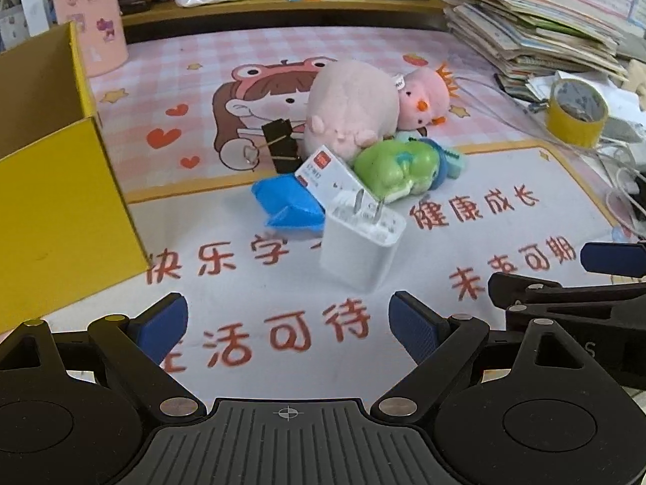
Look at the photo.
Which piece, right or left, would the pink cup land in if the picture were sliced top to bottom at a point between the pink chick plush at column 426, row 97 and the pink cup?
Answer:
Left
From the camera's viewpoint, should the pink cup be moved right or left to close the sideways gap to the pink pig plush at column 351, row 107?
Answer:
Right
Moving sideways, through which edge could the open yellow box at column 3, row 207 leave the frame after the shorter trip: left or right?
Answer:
Left
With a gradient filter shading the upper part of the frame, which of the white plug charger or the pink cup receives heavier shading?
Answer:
The pink cup
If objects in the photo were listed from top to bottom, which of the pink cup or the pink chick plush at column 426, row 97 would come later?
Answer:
The pink chick plush
